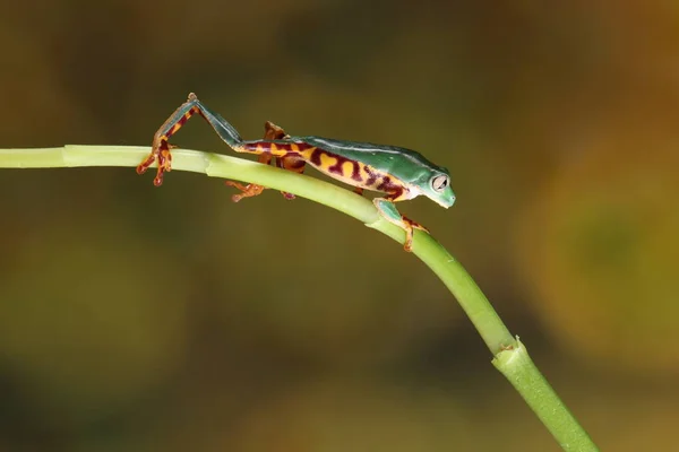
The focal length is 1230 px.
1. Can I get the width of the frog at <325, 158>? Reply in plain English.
Probably around 18 mm.
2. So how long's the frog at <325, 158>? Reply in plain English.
I'd guess 80 mm.
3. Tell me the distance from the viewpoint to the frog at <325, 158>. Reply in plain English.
322 mm.
